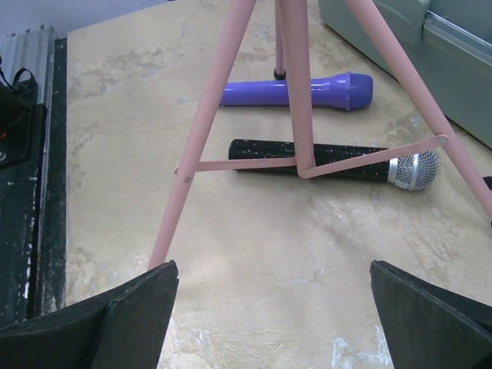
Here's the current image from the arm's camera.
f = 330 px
Figure out the distance from the fingertips to the black silver-headed microphone at (407, 172).

25.0 cm

Figure out the distance from the fingertips to the purple microphone at (341, 91).

33.8 cm

